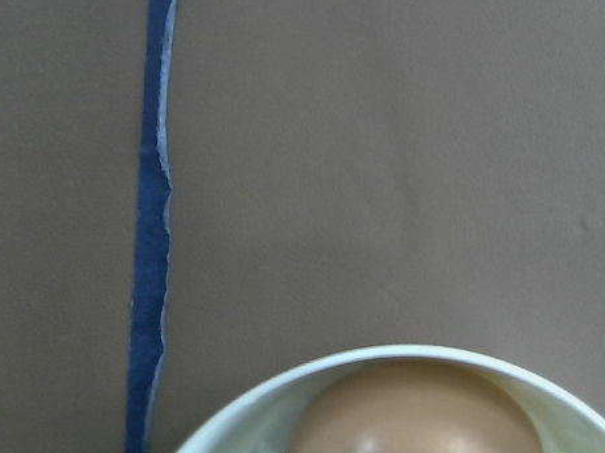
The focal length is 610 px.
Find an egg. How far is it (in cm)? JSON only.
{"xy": [400, 415], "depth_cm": 13.6}
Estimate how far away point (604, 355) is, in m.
0.172
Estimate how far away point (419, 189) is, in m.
0.176
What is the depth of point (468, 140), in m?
0.178
